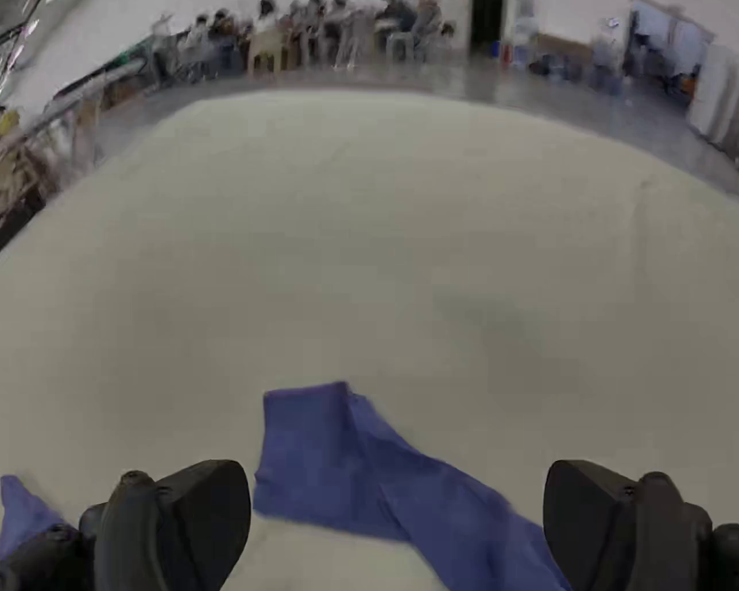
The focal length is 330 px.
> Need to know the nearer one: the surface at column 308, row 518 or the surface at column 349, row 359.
The surface at column 308, row 518
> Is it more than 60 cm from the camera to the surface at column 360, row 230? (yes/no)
No
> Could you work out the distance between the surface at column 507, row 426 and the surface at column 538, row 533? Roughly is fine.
7 cm
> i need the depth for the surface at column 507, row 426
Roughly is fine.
19 cm
